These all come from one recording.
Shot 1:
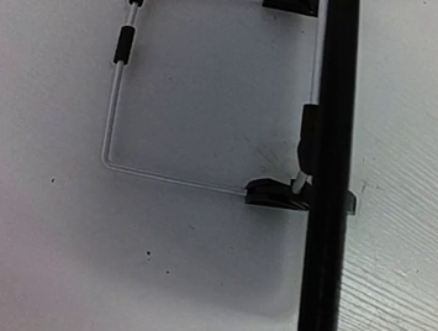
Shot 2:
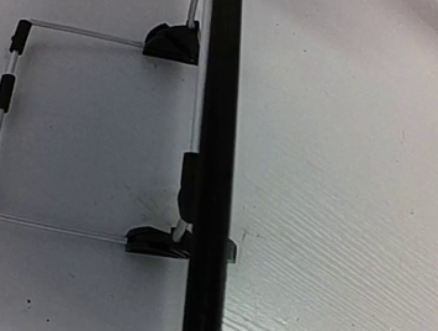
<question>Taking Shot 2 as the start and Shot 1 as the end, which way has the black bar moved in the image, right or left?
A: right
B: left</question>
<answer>A</answer>
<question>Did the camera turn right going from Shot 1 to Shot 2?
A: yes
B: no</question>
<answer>A</answer>
